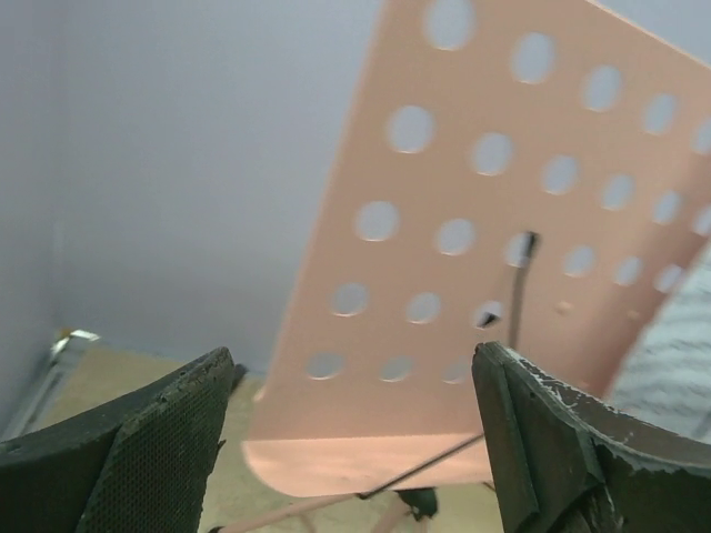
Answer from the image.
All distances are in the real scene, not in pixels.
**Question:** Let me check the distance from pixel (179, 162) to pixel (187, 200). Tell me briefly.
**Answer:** They're about 56 mm apart.

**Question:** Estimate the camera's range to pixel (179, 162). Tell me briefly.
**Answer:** Looks like 661 mm.

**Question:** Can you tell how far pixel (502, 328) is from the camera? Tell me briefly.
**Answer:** Pixel (502, 328) sits about 278 mm away.

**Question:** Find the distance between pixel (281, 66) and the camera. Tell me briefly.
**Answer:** I'd say 593 mm.

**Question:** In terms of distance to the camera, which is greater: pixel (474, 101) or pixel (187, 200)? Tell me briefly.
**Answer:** I'd go with pixel (187, 200).

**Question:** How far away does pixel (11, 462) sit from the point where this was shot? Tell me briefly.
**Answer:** That's 63 mm.

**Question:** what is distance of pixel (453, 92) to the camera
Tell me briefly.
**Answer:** About 195 mm.

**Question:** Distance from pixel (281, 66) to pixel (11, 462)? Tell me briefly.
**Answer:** Looks like 597 mm.

